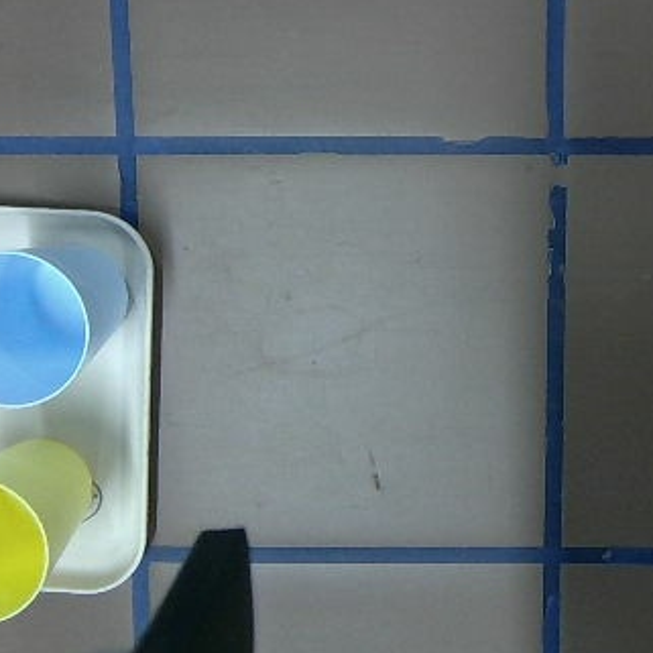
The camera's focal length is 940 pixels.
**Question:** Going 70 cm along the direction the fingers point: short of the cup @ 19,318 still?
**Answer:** No.

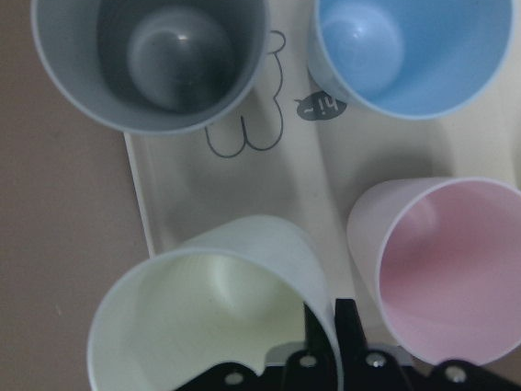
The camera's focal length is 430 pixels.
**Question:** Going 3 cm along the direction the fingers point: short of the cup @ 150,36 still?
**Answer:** Yes.

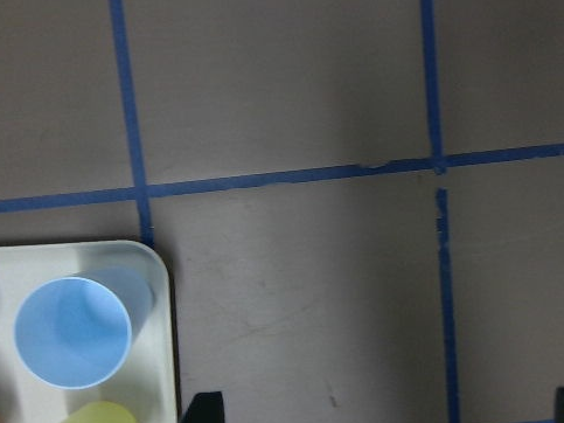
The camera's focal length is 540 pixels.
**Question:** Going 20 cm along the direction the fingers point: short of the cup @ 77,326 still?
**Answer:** Yes.

